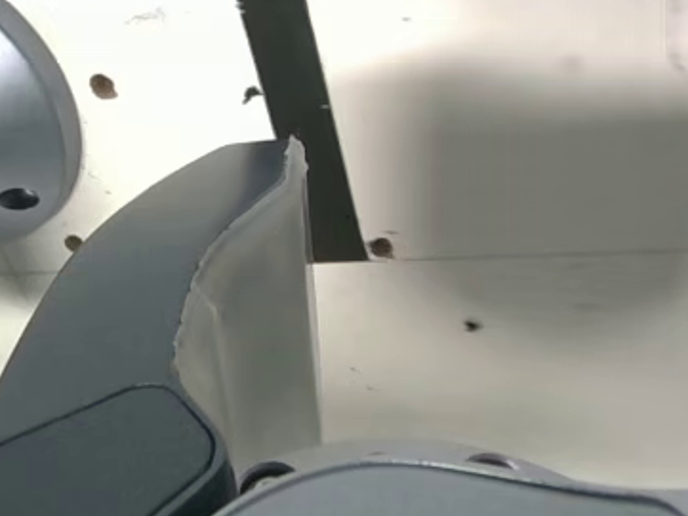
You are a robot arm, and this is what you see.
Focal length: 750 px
**Question:** Please tell me the depth of point (353,63) as seen from the camera.
**Answer:** Roughly 209 mm.

**Question:** Please tell me the depth of point (56,166) as seen from the camera.
**Answer:** Roughly 237 mm.

**Question:** Please tell me the depth of point (485,328) as seen from the camera.
**Answer:** Roughly 260 mm.

**Question:** Please tell me the depth of point (412,326) as seen from the camera.
**Answer:** Roughly 265 mm.

**Question:** Please tell me the depth of point (340,330) as seen from the camera.
**Answer:** Roughly 273 mm.

**Question:** Please tell me the depth of point (671,294) as seen from the camera.
**Answer:** Roughly 237 mm.

**Question:** How far back from the lens is point (675,183)?
**Answer:** Point (675,183) sits about 215 mm away.

**Question:** Next, the distance between point (353,63) and point (485,328).
**Answer:** Somewhere around 104 mm.

